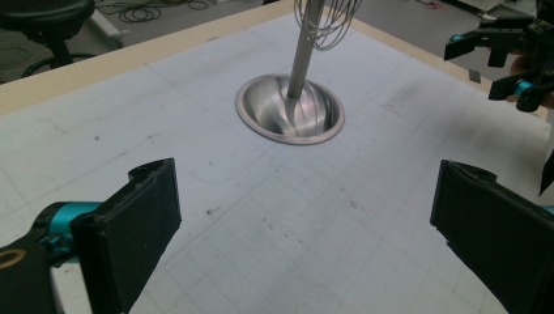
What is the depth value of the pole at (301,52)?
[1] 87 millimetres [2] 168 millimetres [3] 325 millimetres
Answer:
[3] 325 millimetres
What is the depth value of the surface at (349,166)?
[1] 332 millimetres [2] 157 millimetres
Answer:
[1] 332 millimetres
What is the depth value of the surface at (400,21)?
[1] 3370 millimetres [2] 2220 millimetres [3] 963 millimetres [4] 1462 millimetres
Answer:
[2] 2220 millimetres
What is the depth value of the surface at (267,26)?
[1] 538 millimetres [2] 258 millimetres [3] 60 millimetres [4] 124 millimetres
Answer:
[1] 538 millimetres
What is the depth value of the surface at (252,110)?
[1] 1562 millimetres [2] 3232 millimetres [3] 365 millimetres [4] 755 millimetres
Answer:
[3] 365 millimetres
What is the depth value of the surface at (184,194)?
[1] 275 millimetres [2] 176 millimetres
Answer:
[1] 275 millimetres
